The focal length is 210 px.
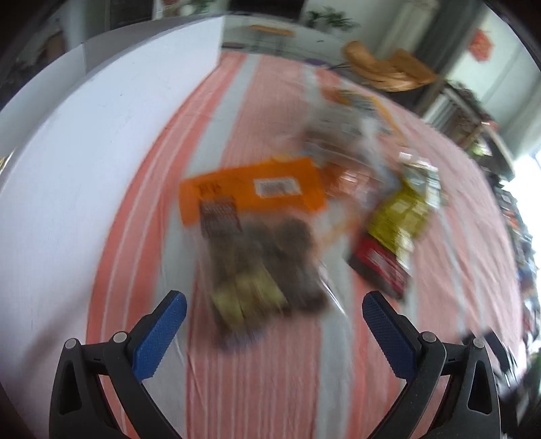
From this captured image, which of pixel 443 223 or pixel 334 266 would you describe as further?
pixel 443 223

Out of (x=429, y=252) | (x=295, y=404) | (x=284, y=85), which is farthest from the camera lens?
(x=284, y=85)

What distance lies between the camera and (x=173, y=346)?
10.7 cm

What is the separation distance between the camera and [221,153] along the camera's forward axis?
18.1cm

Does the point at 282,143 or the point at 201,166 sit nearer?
the point at 201,166

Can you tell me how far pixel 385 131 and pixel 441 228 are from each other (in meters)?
0.160

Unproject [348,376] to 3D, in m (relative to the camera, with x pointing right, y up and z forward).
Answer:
(0.056, -0.108, 0.121)

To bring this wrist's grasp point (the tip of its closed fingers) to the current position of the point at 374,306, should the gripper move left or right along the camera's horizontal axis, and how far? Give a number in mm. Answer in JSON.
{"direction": "right", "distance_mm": 52}

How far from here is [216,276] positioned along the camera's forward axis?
11.9 cm

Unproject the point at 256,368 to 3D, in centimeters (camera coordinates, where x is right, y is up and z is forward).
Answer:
(-1.1, -8.8, 11.3)

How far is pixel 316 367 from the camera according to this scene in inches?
4.77

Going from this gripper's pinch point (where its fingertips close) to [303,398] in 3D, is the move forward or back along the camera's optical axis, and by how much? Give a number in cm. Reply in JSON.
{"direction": "back", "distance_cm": 2.2}

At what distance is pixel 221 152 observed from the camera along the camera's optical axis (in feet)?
0.595

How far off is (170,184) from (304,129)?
0.135 meters

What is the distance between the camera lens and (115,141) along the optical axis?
0.341 ft

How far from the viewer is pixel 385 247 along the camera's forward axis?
0.163m

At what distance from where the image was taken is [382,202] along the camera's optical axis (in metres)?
0.188

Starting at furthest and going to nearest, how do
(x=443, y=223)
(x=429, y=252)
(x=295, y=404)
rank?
(x=443, y=223) → (x=429, y=252) → (x=295, y=404)

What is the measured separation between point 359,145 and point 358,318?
167mm

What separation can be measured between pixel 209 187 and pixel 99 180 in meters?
0.085

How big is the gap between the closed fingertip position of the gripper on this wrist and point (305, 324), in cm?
3.7

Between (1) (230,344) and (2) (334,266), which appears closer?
(1) (230,344)

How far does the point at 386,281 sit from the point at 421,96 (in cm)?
262.7

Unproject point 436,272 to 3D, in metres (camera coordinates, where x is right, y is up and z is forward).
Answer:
(0.190, -0.047, 0.184)

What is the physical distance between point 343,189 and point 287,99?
0.564 ft

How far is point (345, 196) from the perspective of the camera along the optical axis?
0.192 m

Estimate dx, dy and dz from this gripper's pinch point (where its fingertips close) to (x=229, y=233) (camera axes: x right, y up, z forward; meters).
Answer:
(-0.028, 0.034, 0.002)
